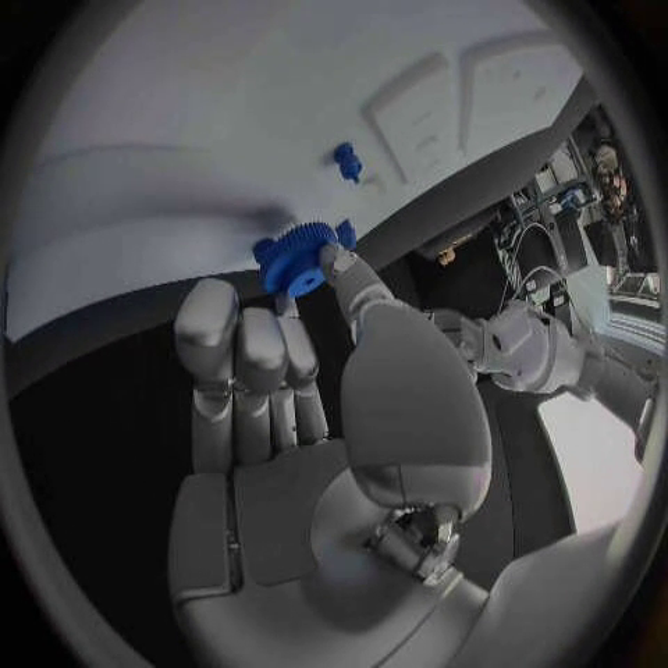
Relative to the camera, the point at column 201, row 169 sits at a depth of 2.5 in.
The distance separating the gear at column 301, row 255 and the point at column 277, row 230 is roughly 1.9 in.
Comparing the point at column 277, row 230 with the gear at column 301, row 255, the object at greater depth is the point at column 277, row 230.
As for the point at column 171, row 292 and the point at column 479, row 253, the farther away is the point at column 479, row 253.
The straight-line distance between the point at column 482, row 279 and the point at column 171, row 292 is 121.5 in.
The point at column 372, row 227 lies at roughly 9.6 in from the camera.
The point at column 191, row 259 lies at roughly 4.6 in from the camera.
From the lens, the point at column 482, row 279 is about 82.1 in away.
